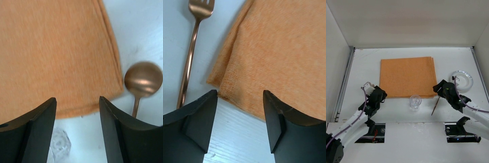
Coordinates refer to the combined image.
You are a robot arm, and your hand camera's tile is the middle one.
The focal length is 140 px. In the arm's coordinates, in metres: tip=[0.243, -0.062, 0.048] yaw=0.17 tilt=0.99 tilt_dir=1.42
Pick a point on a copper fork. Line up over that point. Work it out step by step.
Copper fork: pixel (192, 49)
Where the gripper would land: (234, 91)
Gap right in the image ≈ -0.046 m
Gap up in the image ≈ 0.049 m
Image right, in the arm's axes = (cos(yaw), sin(yaw)) = (cos(0.17), sin(0.17)) = (0.986, 0.169)
Image up, in the arm's axes = (-sin(yaw), cos(yaw)) = (-0.169, 0.986)
Move = gap right × image right + gap up × image up = -0.046 × (0.986, 0.169) + 0.049 × (-0.169, 0.986) = (-0.054, 0.041) m
New position = tip + move = (0.243, -0.062) + (-0.054, 0.041) = (0.189, -0.021) m
Distance to move = √((-0.054)² + 0.041²) = 0.068 m
Already lined up (within 0.02 m)? 0.068 ≥ 0.02, so no
